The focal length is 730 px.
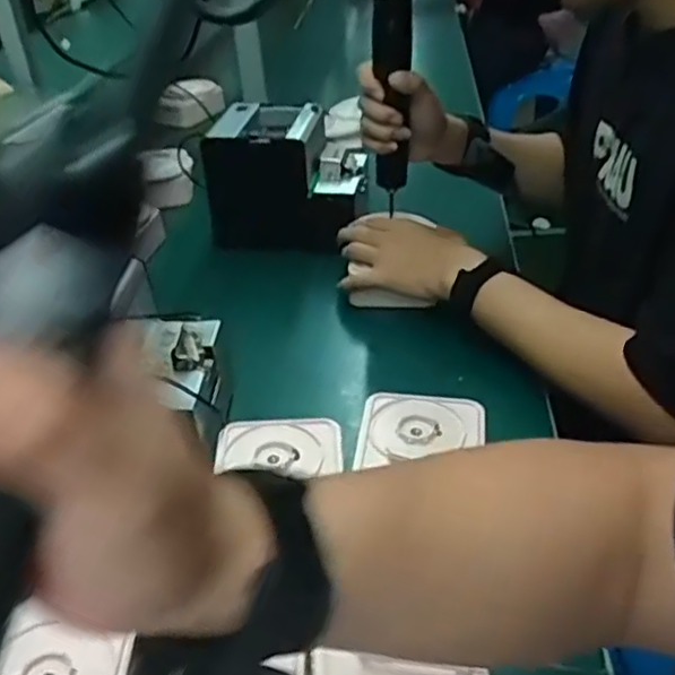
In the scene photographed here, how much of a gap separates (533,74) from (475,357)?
182.5cm

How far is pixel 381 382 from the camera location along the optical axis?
751 millimetres

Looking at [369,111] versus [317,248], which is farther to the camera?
[317,248]

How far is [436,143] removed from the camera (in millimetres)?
796

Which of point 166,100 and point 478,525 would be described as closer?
point 478,525

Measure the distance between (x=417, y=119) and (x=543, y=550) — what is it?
1.780 feet

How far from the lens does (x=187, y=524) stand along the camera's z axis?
0.612 feet

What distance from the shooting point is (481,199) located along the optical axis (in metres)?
0.85

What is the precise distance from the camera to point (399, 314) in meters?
0.77

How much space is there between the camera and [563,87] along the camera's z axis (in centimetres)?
233.0

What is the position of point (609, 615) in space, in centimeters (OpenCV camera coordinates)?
(11.4, 11.6, 31.0)

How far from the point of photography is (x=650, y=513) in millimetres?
298

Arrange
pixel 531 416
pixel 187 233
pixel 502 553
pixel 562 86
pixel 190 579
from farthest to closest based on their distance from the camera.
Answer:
1. pixel 562 86
2. pixel 187 233
3. pixel 531 416
4. pixel 502 553
5. pixel 190 579

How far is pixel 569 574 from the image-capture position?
0.29 meters

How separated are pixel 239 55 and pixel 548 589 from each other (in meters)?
1.18

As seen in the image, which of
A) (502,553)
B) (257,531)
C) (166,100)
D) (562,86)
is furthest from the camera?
(562,86)

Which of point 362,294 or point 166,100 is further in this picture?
point 166,100

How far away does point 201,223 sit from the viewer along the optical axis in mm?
1050

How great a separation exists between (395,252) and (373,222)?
2.49 inches

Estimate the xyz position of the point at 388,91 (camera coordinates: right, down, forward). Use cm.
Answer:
(4.9, -23.9, 70.4)

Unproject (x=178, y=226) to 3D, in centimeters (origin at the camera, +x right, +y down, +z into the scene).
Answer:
(-22.3, -15.5, 101.5)

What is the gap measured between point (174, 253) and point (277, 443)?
513mm

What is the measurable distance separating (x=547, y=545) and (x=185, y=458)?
0.17 metres
